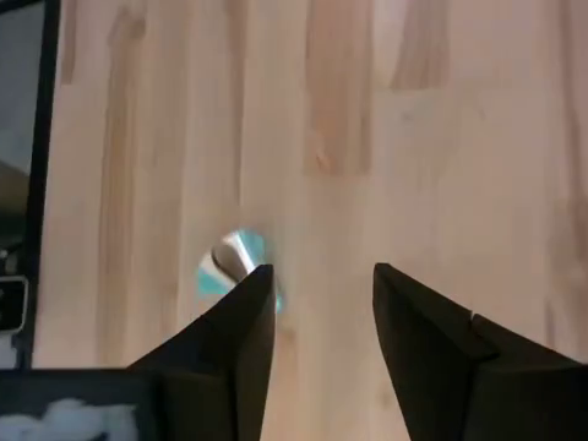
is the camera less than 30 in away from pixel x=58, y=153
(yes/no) Yes
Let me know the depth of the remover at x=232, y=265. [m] Around 0.253 m
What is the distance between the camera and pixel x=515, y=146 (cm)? Around 20.6 cm
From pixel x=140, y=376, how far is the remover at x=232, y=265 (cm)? Around 22.0 cm
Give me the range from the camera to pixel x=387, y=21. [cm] Around 23.7 cm
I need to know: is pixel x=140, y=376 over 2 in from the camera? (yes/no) No
